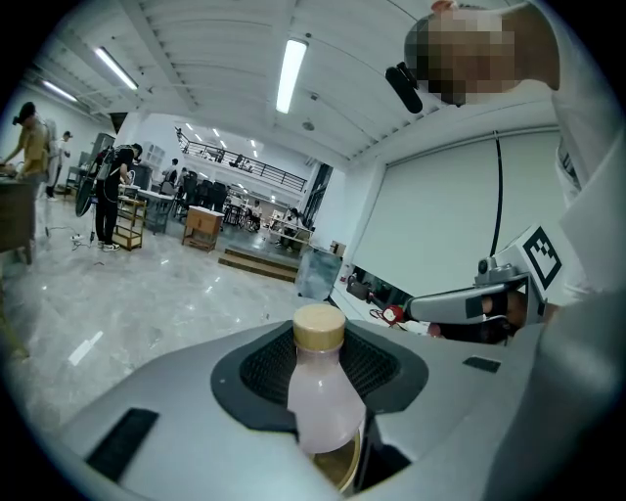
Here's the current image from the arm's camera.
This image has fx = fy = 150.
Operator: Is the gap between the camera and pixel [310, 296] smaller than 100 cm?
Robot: nope
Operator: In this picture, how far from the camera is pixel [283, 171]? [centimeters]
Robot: 414.6 cm
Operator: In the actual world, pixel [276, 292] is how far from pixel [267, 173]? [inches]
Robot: 145.0 in
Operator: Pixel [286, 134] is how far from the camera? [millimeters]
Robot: 2530 mm
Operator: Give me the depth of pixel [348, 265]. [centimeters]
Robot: 228.3 cm
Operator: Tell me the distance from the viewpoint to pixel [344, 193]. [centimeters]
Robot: 293.6 cm
